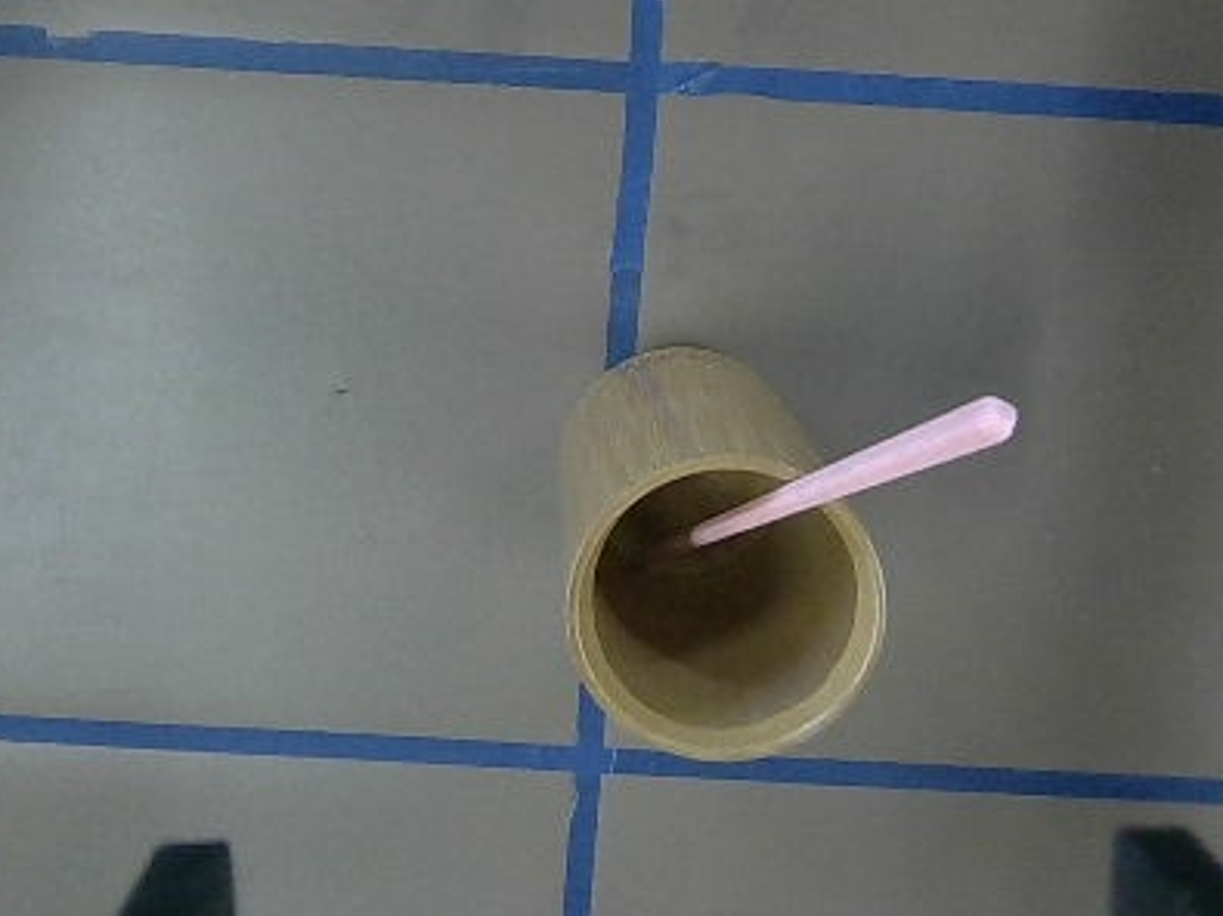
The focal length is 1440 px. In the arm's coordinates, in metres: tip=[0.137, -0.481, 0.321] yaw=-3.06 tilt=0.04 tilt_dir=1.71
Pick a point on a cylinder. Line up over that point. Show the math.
Cylinder: pixel (732, 648)
Going straight down, the gripper lands at: (595, 389)
Error right in the image ≈ 0.037 m
Error up in the image ≈ -0.071 m
Image right, in the arm's axes = (cos(yaw), sin(yaw)) = (cos(-3.06), sin(-3.06)) = (-0.997, -0.082)
Image up, in the arm's axes = (-sin(yaw), cos(yaw)) = (0.082, -0.997)
Move = error right × image right + error up × image up = 0.037 × (-0.997, -0.082) + (-0.071) × (0.082, -0.997) = (-0.043, 0.068) m
Target = tip + move = (0.137, -0.481) + (-0.043, 0.068) = (0.094, -0.413) m
Distance to move = √((-0.043)² + 0.068²) = 0.080 m
Lined up before the move (within 0.02 m)? 0.080 ≥ 0.02, so no
